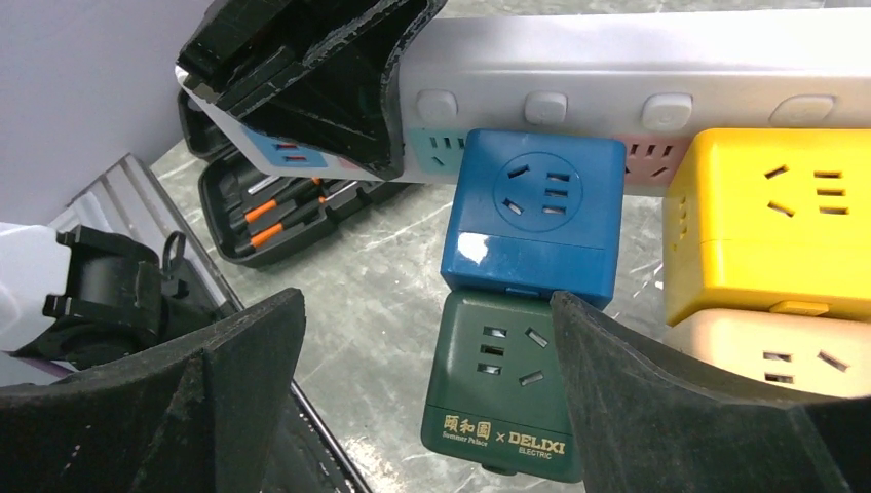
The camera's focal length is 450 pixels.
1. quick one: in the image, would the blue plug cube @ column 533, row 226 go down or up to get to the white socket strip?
up
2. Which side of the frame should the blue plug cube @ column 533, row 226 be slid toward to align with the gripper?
left
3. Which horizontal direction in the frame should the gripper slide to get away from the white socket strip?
left
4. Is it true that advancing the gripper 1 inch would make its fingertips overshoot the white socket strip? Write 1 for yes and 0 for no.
0
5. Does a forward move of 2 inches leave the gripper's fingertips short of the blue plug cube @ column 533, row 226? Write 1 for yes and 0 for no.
0
